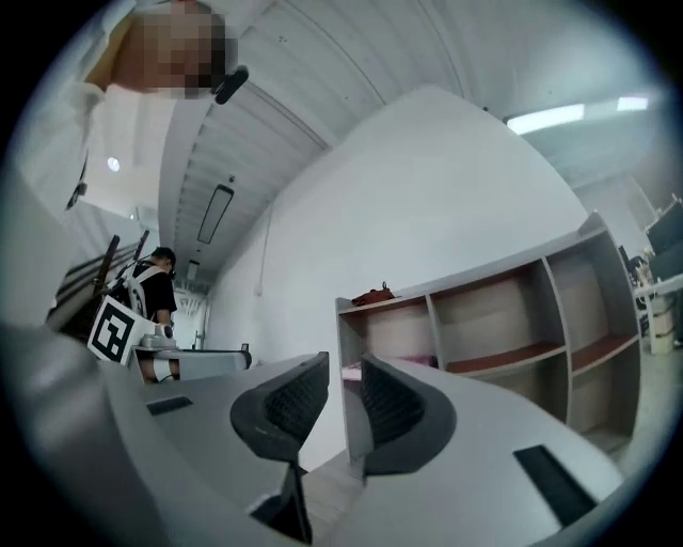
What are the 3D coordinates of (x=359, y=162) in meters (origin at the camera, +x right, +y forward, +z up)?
(0.112, 0.998, 0.763)

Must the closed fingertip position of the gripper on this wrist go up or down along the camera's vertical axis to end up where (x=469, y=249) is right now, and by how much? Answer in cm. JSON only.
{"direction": "up", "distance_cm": 13.1}

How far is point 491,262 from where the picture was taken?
41.2 centimetres

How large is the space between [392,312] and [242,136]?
2047 millimetres

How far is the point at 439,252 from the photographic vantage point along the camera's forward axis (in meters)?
0.538

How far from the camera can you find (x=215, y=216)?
1.678 m

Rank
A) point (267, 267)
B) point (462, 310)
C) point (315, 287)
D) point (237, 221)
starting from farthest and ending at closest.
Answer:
point (237, 221) > point (267, 267) > point (315, 287) > point (462, 310)

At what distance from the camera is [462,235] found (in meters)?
0.493

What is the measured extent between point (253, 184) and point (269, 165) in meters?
0.365

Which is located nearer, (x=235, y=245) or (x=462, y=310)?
(x=462, y=310)

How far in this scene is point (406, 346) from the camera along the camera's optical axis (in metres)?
0.500

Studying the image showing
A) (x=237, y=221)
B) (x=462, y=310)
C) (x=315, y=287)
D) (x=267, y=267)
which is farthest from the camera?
(x=237, y=221)

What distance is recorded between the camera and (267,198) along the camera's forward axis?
1973 millimetres

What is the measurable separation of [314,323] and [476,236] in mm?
841

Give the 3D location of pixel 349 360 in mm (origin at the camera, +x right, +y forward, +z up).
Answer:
(22, 523, -309)

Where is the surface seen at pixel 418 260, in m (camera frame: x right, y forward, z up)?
(0.290, 0.583, 0.046)

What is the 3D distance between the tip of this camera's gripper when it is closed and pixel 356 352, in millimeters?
527

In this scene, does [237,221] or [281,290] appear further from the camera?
[237,221]

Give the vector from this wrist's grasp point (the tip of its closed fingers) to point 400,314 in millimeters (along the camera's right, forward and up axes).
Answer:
(212, 439, -98)

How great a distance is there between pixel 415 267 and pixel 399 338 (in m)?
0.267

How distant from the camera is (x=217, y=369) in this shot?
0.441 feet

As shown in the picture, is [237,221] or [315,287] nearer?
[315,287]

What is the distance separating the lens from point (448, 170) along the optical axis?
1.873ft

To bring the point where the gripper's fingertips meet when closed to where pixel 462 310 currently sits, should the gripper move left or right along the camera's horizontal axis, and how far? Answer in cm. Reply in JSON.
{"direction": "right", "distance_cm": 37.1}

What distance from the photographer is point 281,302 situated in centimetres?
113.3

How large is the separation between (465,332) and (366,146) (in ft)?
4.169

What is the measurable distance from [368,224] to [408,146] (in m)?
0.541
